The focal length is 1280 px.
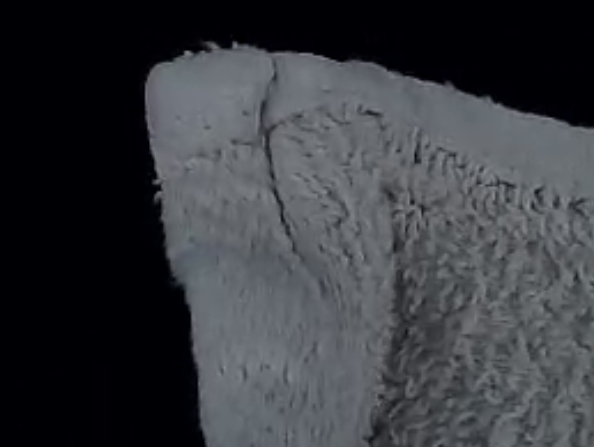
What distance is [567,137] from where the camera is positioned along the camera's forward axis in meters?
0.140

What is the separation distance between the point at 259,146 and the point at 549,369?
0.039 m

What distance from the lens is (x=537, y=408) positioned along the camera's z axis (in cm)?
13.1

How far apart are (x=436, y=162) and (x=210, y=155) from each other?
0.024 metres

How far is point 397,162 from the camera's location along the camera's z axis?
13.7 centimetres

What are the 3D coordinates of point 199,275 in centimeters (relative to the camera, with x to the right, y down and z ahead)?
(-1.0, 0.5, 12.9)

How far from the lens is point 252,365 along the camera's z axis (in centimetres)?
12.5

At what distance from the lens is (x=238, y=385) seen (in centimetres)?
12.4

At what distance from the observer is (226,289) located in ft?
0.421

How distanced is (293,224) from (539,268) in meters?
0.027

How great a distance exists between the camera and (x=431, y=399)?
0.428 ft

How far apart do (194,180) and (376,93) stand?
0.90 inches

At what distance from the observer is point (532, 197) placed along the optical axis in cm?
13.7

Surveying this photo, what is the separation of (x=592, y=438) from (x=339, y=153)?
0.133ft

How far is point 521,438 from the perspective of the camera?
0.426ft

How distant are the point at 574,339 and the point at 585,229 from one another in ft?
0.041

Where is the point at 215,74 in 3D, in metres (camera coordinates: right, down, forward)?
(-0.009, -0.016, 0.137)

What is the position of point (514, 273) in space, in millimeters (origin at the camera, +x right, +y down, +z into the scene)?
(23, 5, 135)
